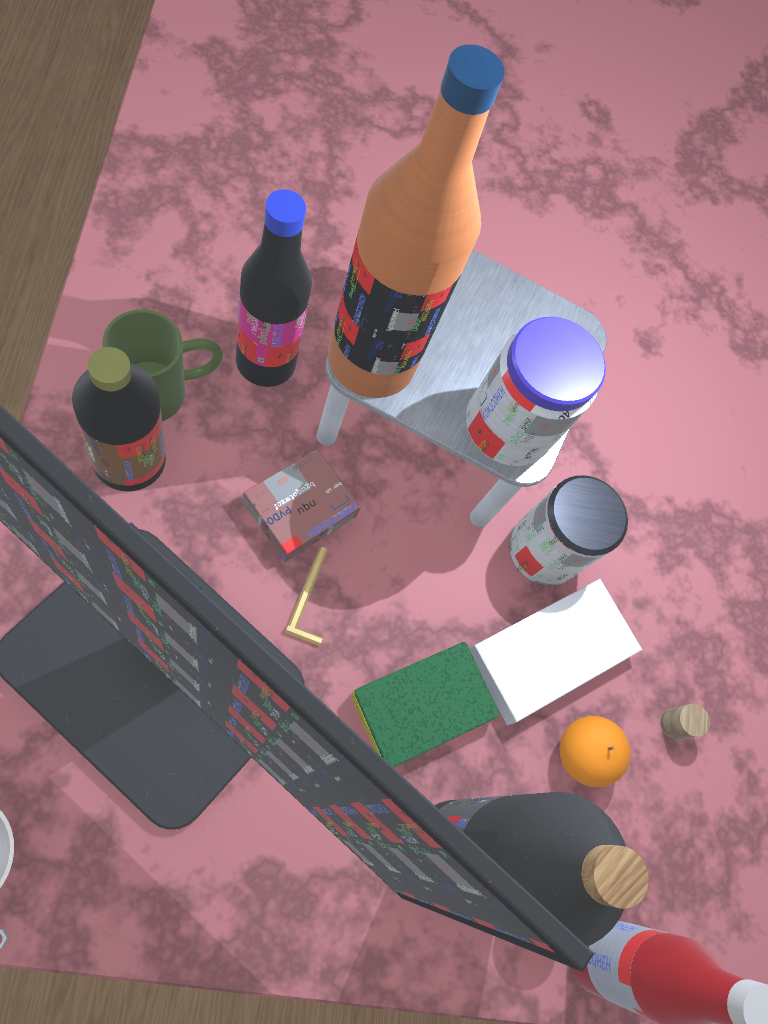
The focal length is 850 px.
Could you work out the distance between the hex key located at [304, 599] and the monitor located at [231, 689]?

34.8 cm

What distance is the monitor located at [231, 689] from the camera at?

42.0 cm

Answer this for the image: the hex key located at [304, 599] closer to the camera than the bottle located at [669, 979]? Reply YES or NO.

NO

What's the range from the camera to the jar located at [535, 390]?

60.4 cm

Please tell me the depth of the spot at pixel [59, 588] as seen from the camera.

72.7 cm

